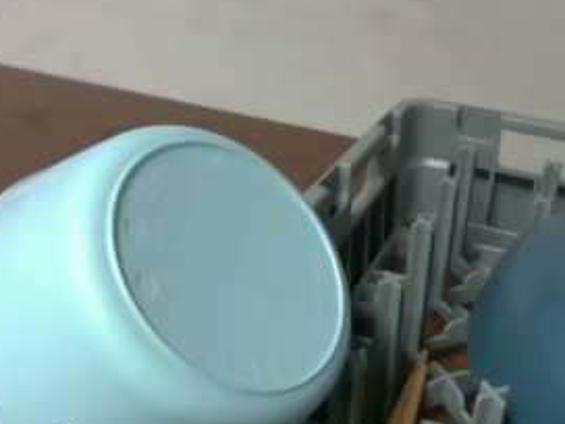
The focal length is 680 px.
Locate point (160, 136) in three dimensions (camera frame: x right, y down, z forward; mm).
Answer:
(-33, -22, 209)

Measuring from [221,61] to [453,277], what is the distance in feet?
1.194

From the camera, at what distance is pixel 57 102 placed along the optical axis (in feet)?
2.353

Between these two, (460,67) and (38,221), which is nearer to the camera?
(38,221)

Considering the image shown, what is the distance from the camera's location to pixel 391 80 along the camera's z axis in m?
0.618

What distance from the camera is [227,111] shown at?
71.4 cm

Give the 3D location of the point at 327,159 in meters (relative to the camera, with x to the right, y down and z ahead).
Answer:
(0.043, -0.047, 0.615)

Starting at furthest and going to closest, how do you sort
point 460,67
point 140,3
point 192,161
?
point 140,3 → point 460,67 → point 192,161

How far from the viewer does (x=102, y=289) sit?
176 millimetres

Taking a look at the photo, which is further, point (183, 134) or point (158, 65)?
point (158, 65)

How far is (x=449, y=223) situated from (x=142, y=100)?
42.2cm

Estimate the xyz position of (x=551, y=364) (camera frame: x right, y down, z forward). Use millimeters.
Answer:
(95, 54, 224)

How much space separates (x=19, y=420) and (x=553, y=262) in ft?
0.631

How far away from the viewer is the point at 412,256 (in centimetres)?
32.8

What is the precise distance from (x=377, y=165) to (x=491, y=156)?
90 mm

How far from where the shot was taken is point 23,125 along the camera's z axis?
66.6 cm

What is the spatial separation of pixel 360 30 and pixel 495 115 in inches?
8.25

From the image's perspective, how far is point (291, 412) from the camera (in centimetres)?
19.4

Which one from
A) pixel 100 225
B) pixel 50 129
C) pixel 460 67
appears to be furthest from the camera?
pixel 50 129

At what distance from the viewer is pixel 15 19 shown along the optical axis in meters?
0.791

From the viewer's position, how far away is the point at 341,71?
2.091ft

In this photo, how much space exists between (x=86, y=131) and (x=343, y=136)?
0.230 m

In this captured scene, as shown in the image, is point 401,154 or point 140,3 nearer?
point 401,154
